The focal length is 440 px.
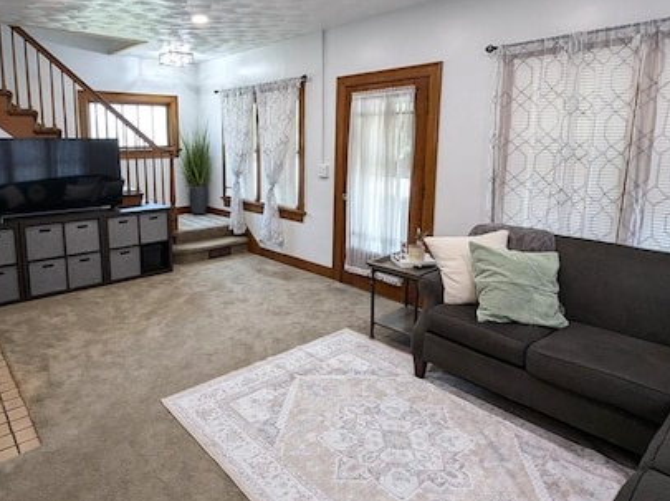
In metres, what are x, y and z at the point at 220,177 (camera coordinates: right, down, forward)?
(-1.64, -1.05, 6.03)

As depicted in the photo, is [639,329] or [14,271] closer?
[639,329]

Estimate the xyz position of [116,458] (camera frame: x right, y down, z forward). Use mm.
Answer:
(-1043, 972, 2089)

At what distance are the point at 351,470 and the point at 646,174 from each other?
2.34 metres

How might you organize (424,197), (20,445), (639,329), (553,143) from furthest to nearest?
1. (424,197)
2. (553,143)
3. (639,329)
4. (20,445)

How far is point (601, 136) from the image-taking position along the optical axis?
297cm

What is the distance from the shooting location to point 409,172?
155 inches

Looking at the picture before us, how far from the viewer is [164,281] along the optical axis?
447 centimetres

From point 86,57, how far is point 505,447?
18.9 feet

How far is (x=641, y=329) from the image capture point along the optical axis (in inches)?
105

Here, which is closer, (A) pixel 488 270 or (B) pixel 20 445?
(B) pixel 20 445

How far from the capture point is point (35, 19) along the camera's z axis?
343 centimetres

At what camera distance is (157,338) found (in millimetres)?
3277

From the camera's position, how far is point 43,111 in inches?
169

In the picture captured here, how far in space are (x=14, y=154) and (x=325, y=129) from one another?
117 inches

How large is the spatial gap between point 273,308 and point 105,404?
1.70 meters

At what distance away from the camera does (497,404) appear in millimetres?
2785

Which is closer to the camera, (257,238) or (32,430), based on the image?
(32,430)

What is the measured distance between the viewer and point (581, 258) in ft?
9.39

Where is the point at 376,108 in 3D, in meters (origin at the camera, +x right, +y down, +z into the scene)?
(0.35, -1.32, 4.03)

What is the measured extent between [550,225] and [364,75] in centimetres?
199

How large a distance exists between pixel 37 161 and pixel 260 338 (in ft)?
8.68

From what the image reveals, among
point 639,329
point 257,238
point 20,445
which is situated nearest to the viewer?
point 20,445
